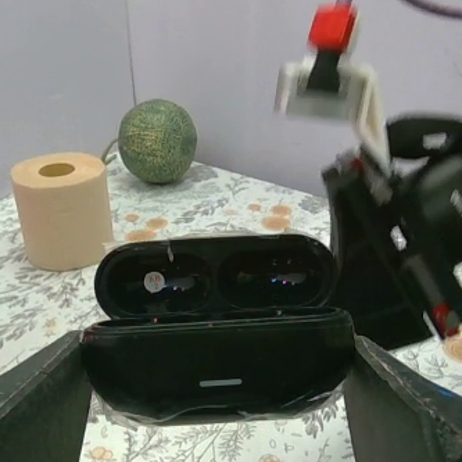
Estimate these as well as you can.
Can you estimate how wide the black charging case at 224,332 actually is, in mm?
approx. 64 millimeters
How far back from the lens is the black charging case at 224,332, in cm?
approx. 12.7 centimeters
